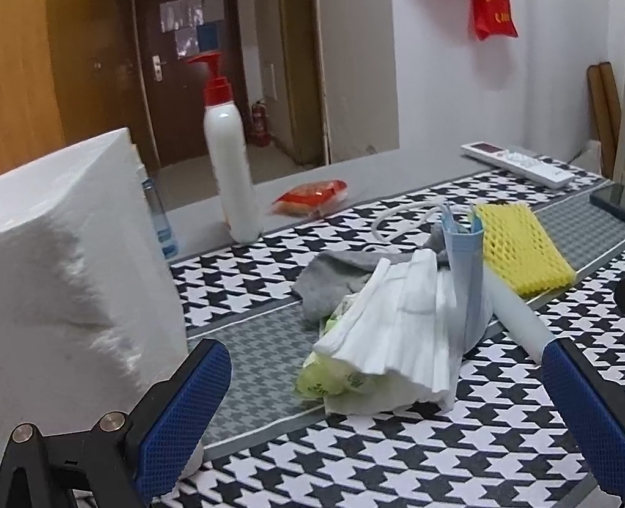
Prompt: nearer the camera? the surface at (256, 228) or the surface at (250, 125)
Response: The surface at (256, 228)

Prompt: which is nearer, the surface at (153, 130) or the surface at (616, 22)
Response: The surface at (616, 22)

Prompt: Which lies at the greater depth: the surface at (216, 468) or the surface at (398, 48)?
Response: The surface at (398, 48)

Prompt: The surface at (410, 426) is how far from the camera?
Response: 19 cm

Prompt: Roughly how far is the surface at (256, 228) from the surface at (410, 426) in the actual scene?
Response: 27 cm

